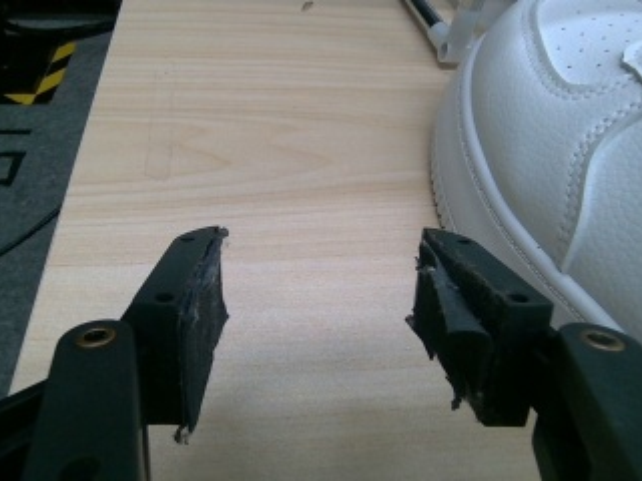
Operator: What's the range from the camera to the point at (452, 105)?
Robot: 6.9 inches
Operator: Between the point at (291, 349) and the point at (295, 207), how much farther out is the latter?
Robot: 1.4 inches
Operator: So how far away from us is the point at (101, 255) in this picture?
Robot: 5.4 inches
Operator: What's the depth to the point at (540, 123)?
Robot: 5.2 inches
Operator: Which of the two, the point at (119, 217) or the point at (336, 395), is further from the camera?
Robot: the point at (119, 217)
